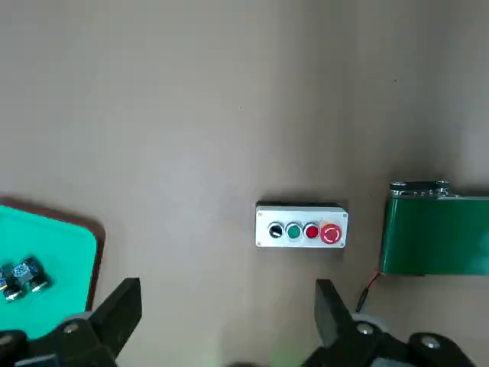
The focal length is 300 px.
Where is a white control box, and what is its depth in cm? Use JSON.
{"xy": [319, 227], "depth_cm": 54.8}
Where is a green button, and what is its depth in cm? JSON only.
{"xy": [293, 231], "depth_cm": 54.4}
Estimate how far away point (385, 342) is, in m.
0.092
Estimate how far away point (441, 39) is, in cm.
54.3
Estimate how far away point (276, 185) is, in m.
0.605
